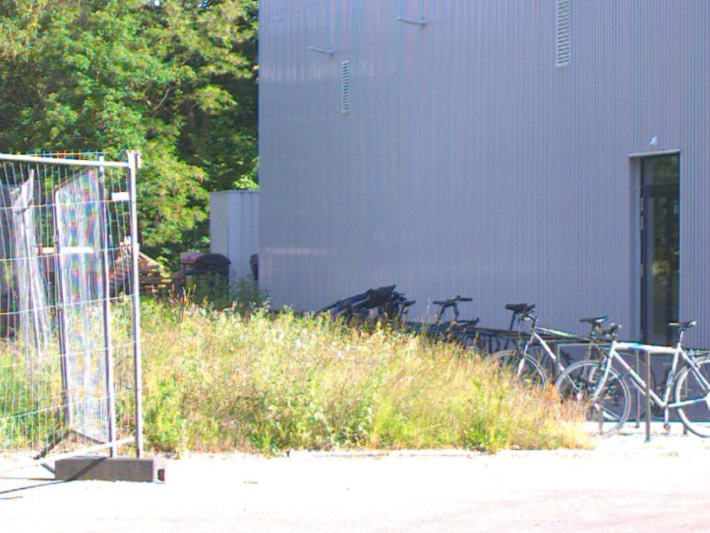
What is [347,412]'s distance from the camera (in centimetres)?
2210

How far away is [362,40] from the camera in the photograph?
64.4 meters

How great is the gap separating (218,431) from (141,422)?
603 millimetres

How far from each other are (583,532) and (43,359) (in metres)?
12.7

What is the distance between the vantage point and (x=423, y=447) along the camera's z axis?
2205 cm

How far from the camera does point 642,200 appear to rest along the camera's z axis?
45069 millimetres

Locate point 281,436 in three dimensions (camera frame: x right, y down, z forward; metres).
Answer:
(-0.55, 1.28, 21.99)

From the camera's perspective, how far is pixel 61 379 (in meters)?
23.0

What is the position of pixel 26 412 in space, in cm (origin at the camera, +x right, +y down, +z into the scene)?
(-252, 112, 2220)

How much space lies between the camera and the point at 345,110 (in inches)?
2592

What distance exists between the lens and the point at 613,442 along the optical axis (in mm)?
22520

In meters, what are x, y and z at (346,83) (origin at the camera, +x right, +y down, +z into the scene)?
(-0.17, -4.14, 65.87)

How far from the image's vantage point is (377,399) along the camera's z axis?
880 inches

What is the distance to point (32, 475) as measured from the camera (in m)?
18.5

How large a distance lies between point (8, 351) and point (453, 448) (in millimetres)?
4844
